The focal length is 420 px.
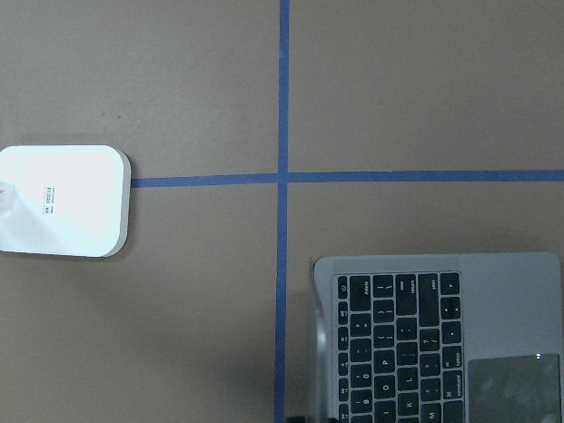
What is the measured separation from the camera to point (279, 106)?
42.8 centimetres

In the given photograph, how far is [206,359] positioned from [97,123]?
0.284 meters

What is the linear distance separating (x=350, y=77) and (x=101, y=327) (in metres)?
0.367

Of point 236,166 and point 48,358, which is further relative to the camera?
point 48,358

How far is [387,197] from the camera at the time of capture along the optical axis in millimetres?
397

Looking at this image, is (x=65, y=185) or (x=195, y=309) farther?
(x=65, y=185)

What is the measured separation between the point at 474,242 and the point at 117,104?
15.54 inches

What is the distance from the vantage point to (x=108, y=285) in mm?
454

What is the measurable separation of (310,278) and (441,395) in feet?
0.468

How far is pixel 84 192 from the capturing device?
17.87 inches

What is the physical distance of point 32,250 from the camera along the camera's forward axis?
1.524ft

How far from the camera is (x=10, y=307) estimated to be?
0.478 metres

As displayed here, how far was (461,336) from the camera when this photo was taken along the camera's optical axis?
32.6 centimetres

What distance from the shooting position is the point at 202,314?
1.403 feet

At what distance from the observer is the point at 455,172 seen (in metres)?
0.385

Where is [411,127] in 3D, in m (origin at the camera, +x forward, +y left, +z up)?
(0.397, -0.122, 0.079)

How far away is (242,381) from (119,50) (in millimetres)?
382

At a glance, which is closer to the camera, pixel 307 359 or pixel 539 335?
pixel 539 335

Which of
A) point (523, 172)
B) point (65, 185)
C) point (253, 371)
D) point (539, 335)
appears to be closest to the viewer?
point (539, 335)

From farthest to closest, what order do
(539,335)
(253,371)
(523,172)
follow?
(253,371)
(523,172)
(539,335)

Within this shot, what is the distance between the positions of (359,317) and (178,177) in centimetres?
24.1

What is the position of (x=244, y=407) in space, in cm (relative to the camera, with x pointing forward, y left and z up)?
(40.9, 3.6, -19.1)

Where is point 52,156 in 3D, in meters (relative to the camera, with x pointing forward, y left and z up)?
(0.466, 0.254, 0.061)
